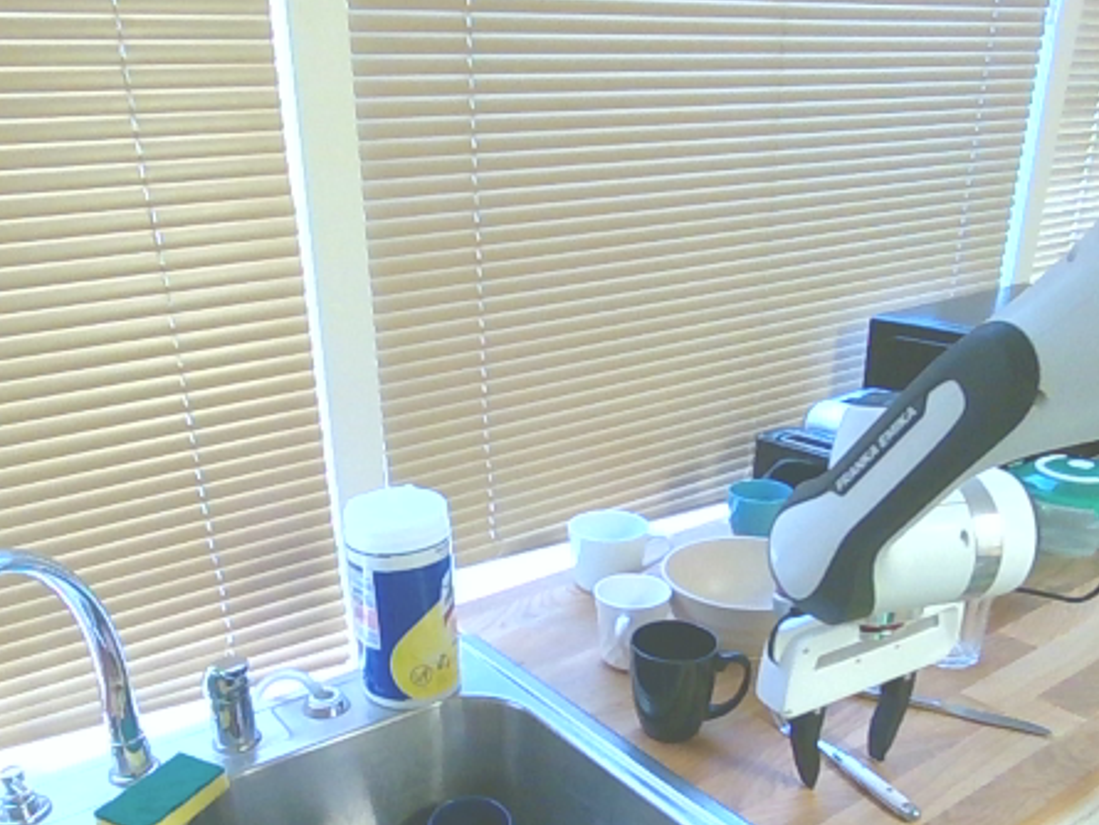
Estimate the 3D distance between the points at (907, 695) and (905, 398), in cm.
39.7
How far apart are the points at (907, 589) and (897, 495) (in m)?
0.100
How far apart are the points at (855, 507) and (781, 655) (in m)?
0.203
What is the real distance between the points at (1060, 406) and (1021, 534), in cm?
17.8
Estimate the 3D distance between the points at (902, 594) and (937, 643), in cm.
23.8
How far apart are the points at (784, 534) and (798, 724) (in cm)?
23.9
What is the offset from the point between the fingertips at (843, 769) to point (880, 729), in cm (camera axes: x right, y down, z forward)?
3.4, -3.6, 0.1
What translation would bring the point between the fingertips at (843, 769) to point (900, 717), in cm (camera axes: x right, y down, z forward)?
4.6, -4.9, -1.2
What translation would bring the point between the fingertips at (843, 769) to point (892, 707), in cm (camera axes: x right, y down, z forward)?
3.6, -5.9, -1.9
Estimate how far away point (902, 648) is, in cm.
81.7
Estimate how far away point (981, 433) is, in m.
0.508
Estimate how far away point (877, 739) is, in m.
0.884
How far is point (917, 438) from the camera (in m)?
0.546
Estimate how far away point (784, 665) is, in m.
0.767
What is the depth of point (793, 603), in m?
0.663
